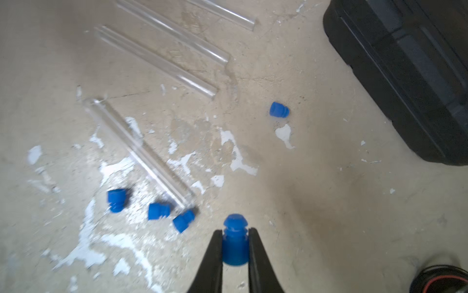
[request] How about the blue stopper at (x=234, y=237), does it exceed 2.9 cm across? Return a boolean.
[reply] false
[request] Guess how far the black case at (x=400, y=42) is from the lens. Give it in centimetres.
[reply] around 16.8 cm
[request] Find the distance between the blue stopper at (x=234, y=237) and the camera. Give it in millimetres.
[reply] around 85 mm
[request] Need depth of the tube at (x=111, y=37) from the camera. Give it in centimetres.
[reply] around 19.1 cm
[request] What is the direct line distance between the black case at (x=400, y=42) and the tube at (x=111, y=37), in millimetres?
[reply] around 317 mm
